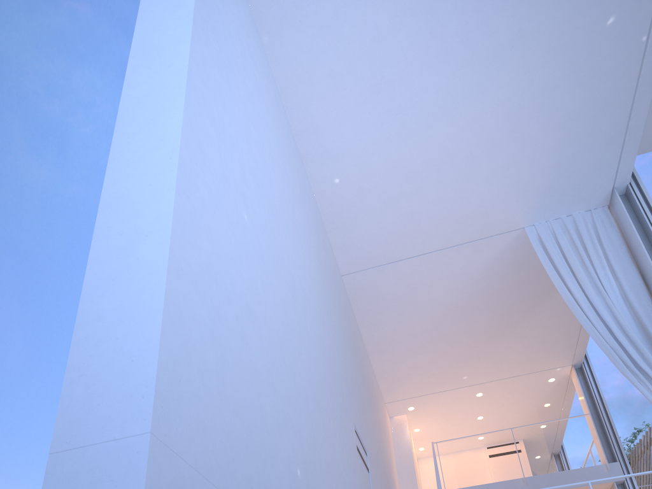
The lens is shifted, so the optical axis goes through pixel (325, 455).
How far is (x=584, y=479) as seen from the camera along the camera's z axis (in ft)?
14.1

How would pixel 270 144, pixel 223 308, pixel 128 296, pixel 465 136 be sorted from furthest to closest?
pixel 465 136, pixel 270 144, pixel 223 308, pixel 128 296

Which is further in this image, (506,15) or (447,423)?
(447,423)

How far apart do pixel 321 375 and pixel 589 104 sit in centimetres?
208

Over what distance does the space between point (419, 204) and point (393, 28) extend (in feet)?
3.12

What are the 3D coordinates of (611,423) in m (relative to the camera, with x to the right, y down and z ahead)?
(2.42, -0.27, 4.45)

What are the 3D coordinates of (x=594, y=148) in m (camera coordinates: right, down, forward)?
(1.51, -1.72, 2.95)

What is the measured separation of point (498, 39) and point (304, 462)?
2.26 meters

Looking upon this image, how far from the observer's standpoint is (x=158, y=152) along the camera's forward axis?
1.19 m

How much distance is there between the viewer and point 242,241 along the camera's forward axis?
1.51 meters

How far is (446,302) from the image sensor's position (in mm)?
3956

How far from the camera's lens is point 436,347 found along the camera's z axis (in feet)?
14.5

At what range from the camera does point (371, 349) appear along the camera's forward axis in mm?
4387

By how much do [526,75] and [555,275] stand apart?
3.44 feet

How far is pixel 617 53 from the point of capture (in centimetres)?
253

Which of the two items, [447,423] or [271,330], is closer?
[271,330]

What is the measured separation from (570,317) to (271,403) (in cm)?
356

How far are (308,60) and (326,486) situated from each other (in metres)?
2.03

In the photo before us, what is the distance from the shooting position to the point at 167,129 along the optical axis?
123cm

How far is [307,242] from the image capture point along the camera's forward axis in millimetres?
2572

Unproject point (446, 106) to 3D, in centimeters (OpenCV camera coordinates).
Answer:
(62, -179, 269)

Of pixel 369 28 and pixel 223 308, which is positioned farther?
pixel 369 28

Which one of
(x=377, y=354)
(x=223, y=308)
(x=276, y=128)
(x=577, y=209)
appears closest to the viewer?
(x=223, y=308)
